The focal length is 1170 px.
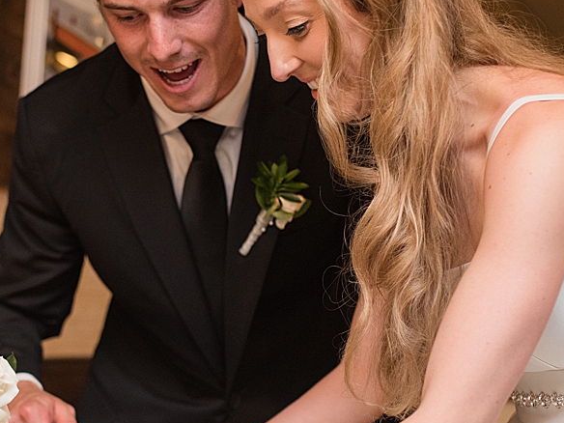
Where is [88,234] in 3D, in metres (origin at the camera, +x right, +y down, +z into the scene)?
(-0.37, 0.04, 2.22)

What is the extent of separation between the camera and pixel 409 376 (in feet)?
5.29

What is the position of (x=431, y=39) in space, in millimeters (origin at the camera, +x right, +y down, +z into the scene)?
(187, -217, 1525)

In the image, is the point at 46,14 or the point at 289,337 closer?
the point at 289,337

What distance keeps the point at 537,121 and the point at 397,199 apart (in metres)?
0.21

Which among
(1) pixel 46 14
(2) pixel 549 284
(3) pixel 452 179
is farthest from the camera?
(1) pixel 46 14

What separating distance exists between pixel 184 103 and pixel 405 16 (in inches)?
25.3

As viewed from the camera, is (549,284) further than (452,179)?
No

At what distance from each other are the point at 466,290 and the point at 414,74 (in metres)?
0.33

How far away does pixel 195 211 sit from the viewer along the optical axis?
2194mm

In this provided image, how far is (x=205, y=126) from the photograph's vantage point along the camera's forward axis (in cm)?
216

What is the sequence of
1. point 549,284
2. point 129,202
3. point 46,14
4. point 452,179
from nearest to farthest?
point 549,284, point 452,179, point 129,202, point 46,14

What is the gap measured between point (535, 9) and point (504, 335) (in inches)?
211

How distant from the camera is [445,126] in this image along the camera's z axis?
1524 millimetres

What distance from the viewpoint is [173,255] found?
215 centimetres

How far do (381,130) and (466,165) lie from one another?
0.13m

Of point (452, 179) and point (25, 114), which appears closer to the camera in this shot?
point (452, 179)

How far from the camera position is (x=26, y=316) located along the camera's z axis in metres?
2.34

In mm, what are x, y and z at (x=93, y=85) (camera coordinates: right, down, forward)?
(-375, -250, 2317)

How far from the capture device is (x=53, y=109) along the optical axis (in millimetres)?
2298

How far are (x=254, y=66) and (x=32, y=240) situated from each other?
22.1 inches

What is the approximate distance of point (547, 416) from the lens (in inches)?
62.7

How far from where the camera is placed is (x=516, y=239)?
1.34 meters
